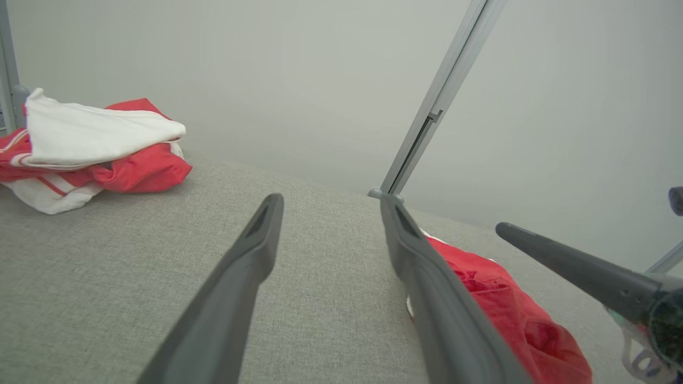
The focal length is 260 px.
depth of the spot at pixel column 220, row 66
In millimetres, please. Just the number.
601
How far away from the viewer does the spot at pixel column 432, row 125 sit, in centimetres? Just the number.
67.9
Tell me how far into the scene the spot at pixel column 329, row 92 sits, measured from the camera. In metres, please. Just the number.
0.632
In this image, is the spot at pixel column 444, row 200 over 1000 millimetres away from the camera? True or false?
False
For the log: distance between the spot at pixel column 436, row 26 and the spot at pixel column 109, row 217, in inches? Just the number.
25.9
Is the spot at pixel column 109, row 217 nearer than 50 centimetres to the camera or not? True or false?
True
